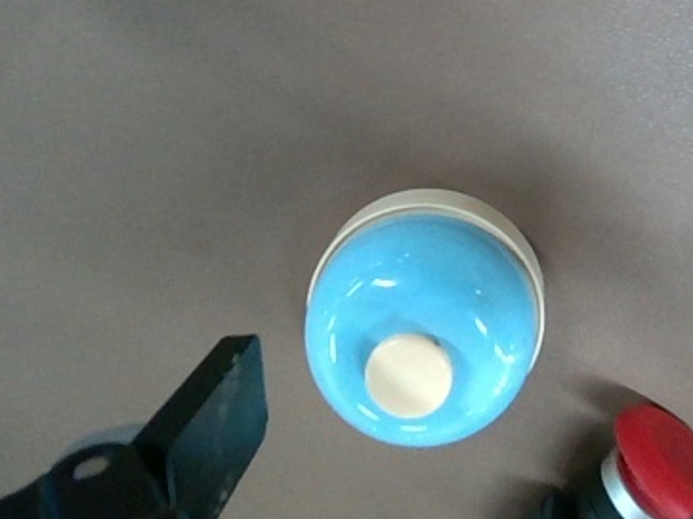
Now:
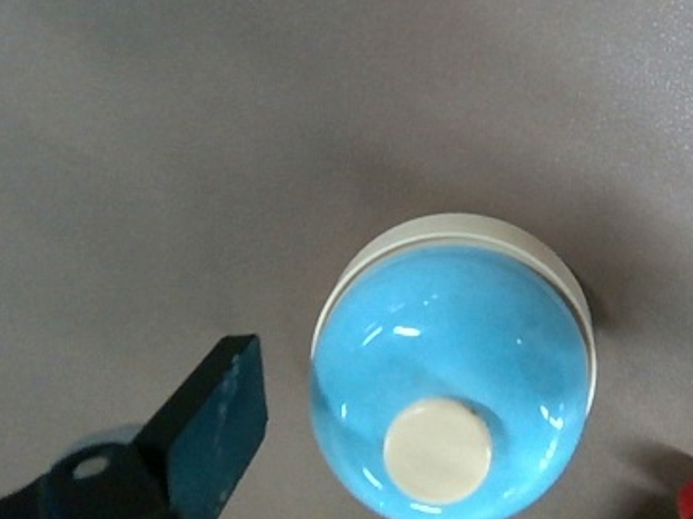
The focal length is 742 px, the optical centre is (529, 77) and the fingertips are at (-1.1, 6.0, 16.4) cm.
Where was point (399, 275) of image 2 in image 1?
[380, 239]
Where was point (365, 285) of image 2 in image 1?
[352, 246]
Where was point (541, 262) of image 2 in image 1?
[498, 228]
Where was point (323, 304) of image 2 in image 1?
[319, 264]
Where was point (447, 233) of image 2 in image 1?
[422, 204]
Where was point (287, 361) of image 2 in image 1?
[287, 304]
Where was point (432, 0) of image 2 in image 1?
out of view
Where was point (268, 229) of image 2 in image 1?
[272, 198]
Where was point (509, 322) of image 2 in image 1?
[470, 277]
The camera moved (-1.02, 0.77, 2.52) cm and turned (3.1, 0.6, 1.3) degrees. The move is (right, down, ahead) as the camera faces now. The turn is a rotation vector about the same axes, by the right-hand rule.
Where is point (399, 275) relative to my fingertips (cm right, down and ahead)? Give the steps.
Same point in image 1: (380, 239)
Lens distortion: small
With the camera's turn undone = (380, 239) rotated by (-3.1, -0.6, -1.3) degrees = (374, 286)
Shift in x = 374 - 399 = -25 px
Pixels from centre = 374 - 529 = -155 px
Depth = (focal length * move right - pixels from centre * move ahead) / shift = (742 * (-1.02) - (-155) * 2.52) / (-25) = (-756.84 - (-390.6)) / (-25) = -366.24 / (-25) = 14.6 cm
Right of the camera = (x - centre x) * depth / focal length = (399 - 529) * 14.6 / 742 = -2.6 cm
Down from the camera = (y - centre y) * depth / focal length = (275 - 77) * 14.6 / 742 = 3.9 cm
Offset = (right, down, depth) - fingertips = (-2.6, 3.9, 14.6) - (-1.1, 6.0, 16.4) = (-1.5, -2.1, -1.8) cm
Between the fingers? no
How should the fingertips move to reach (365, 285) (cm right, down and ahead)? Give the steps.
Same point in image 1: (352, 246)
Lens distortion: small
With the camera's turn undone = (352, 246) rotated by (-3.1, -0.6, -1.3) degrees = (346, 293)
Shift in x = 346 - 365 = -19 px
Pixels from centre = 346 - 529 = -183 px
Depth = (focal length * move right - pixels from centre * move ahead) / shift = (742 * (-1.02) - (-183) * 2.52) / (-19) = (-756.84 - (-461.16)) / (-19) = -295.68 / (-19) = 15.6 cm
Right of the camera = (x - centre x) * depth / focal length = (365 - 529) * 15.6 / 742 = -3.4 cm
Down from the camera = (y - centre y) * depth / focal length = (285 - 77) * 15.6 / 742 = 4.4 cm
Offset = (right, down, depth) - fingertips = (-3.4, 4.4, 15.6) - (-1.1, 6.0, 16.4) = (-2.3, -1.6, -0.8) cm
Between the fingers? maybe
